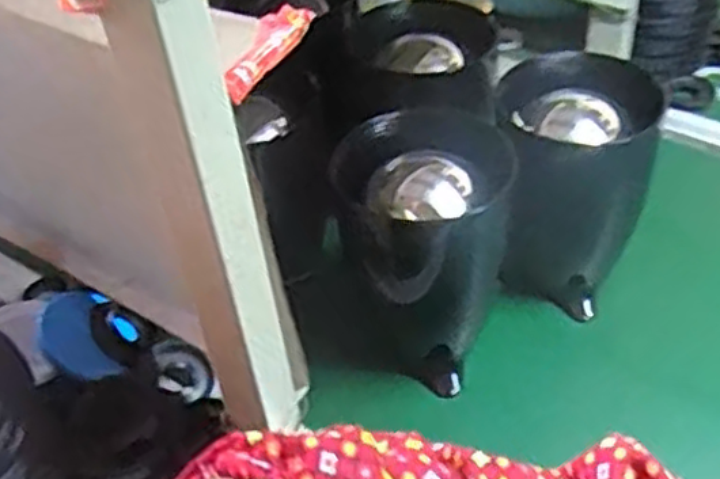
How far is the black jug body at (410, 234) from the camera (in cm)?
66.2
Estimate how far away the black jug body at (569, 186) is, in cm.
71.5
